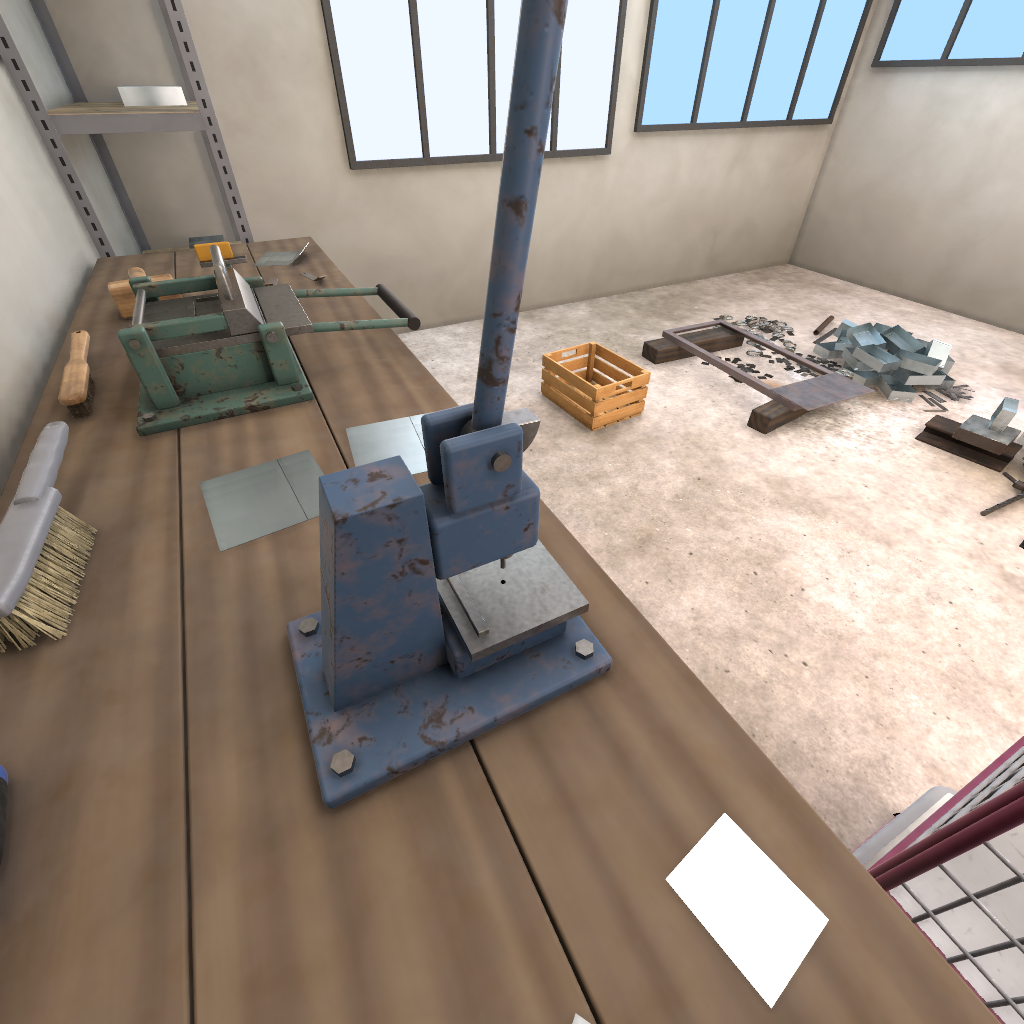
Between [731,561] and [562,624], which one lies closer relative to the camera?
[562,624]

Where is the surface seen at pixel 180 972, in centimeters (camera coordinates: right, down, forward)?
(-18.0, 25.1, 27.0)

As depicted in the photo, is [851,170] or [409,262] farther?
[851,170]

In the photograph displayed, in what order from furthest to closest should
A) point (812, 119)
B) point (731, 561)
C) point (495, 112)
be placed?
1. point (812, 119)
2. point (495, 112)
3. point (731, 561)

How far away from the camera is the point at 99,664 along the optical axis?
412 mm

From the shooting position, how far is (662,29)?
2690mm

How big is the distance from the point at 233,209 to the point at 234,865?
5.942 feet

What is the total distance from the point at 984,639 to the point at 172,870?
1864mm

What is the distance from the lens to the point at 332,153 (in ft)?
7.724

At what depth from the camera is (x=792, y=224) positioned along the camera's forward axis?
3.956m

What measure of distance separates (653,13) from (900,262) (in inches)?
91.92

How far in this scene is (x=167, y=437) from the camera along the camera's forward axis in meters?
0.672

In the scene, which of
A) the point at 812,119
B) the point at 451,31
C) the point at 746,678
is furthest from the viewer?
the point at 812,119

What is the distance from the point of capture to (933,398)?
2.420 m

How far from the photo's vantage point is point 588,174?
2972 mm

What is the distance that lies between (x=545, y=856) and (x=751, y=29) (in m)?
4.231

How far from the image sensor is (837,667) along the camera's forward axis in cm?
131.0

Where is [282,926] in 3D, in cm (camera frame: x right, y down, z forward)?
(-13.2, 23.8, 28.5)

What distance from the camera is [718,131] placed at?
3196 millimetres

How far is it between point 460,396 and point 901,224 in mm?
3398

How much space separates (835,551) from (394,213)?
8.506 feet

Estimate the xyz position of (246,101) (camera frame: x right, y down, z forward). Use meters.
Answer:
(-1.132, -1.750, 2.117)

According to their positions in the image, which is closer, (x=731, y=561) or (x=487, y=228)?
(x=731, y=561)
